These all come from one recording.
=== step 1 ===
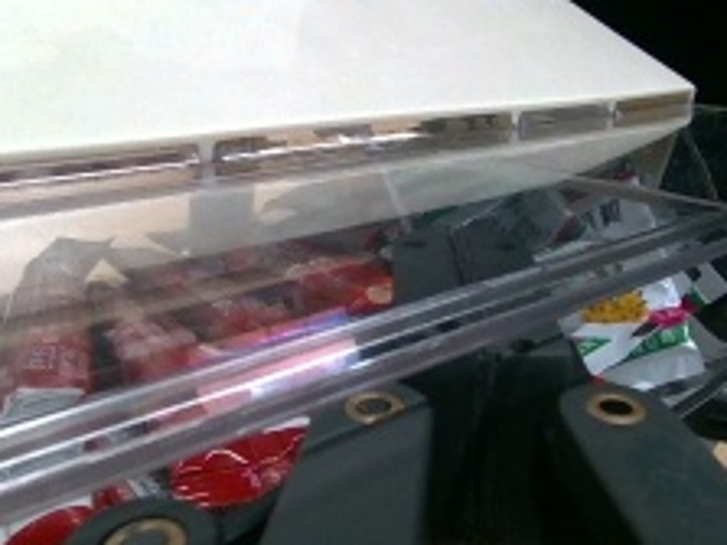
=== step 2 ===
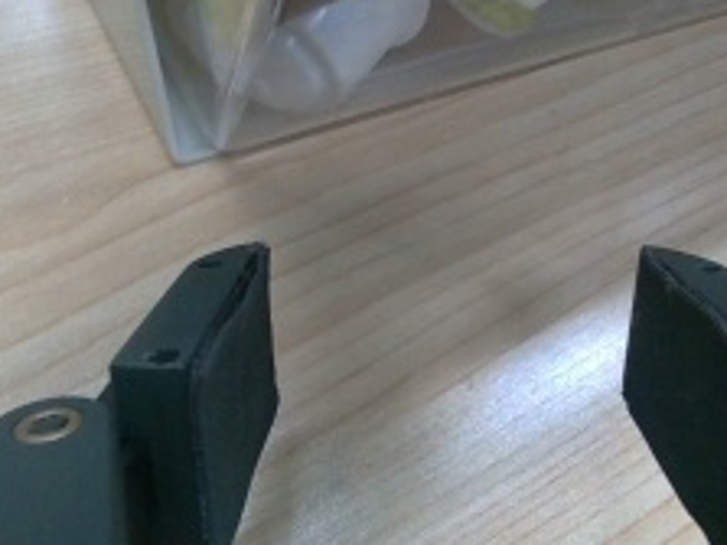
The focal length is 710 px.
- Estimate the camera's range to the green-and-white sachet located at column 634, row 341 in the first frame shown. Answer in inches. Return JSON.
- {"result_in": 8.5}
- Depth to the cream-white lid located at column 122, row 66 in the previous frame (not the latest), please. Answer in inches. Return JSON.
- {"result_in": 6.1}
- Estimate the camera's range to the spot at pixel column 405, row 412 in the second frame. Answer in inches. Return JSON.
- {"result_in": 5.4}
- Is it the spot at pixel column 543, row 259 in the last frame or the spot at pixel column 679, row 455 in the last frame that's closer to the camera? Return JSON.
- {"result": "spot at pixel column 679, row 455 in the last frame"}
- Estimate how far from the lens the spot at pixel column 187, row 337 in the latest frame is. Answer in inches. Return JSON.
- {"result_in": 3.2}
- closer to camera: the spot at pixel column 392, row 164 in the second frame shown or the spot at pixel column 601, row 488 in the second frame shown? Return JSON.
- {"result": "spot at pixel column 601, row 488 in the second frame shown"}
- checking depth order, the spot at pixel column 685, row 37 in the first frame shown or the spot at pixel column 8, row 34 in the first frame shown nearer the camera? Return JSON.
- {"result": "spot at pixel column 8, row 34 in the first frame shown"}
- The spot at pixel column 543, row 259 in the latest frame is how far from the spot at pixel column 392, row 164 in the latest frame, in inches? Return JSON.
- {"result_in": 1.7}
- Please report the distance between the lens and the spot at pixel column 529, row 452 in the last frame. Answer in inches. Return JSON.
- {"result_in": 5.3}
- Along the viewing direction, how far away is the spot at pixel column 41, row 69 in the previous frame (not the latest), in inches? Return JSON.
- {"result_in": 5.8}
